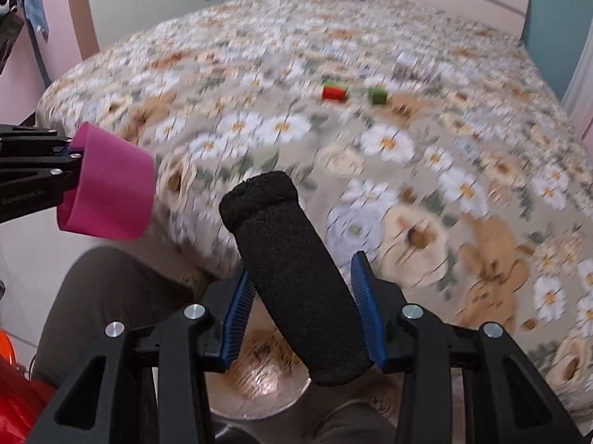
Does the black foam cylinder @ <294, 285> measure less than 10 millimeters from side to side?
no

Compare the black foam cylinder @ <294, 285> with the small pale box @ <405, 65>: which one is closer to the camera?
the black foam cylinder

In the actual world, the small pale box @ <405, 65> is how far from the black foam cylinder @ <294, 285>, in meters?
around 0.632 meters

